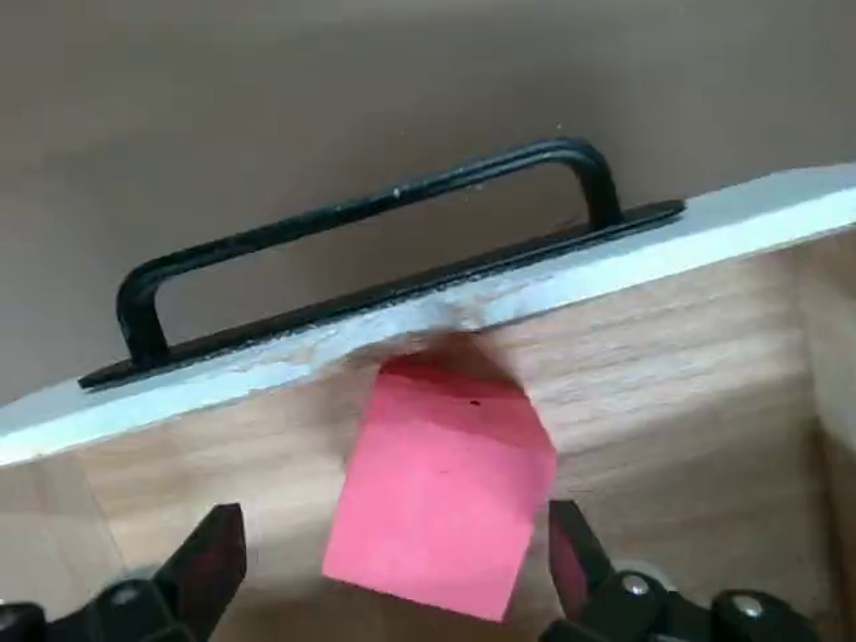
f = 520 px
* **the red bag near (442,502) offset from gripper (L/R):** Right 1.2cm
* **lateral gap from the jaws to the dark handle near (359,210):** Left 1.4cm
* **Image vertical correction to aim the fingers at the dark handle near (359,210):** Up
* **the red bag near (442,502) camera depth:** 15.2cm
